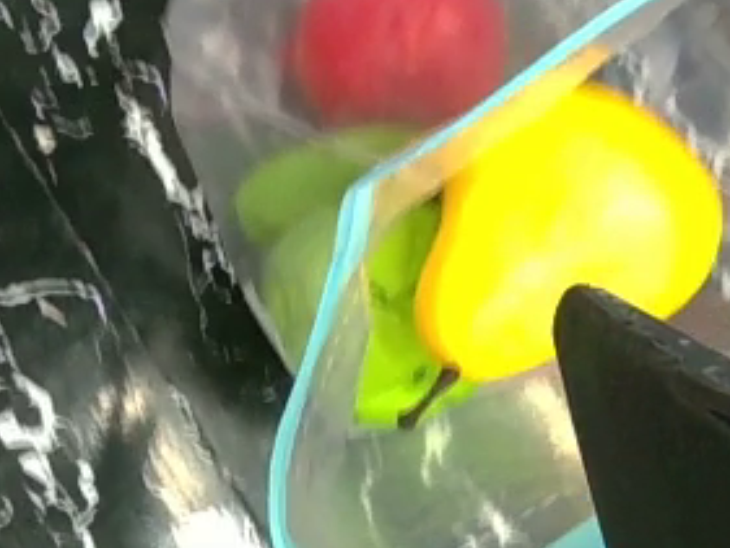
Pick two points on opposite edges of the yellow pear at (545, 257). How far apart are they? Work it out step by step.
True span: about 9.0 cm
Opposite edges: (424, 345), (694, 151)
Span in the image = sqrt((694 - 424)^2 + (345 - 151)^2) = 332 px
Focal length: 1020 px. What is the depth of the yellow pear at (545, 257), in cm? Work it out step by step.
Distance from the camera = focal length * true span / span in the image = 1020 * 9.0 / 332 = 27.7 cm
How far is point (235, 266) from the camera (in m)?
0.387
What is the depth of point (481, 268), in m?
0.254
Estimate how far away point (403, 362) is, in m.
0.278
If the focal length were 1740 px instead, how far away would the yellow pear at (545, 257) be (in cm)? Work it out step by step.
Distance from the camera = focal length * true span / span in the image = 1740 * 9.0 / 332 = 47.2 cm
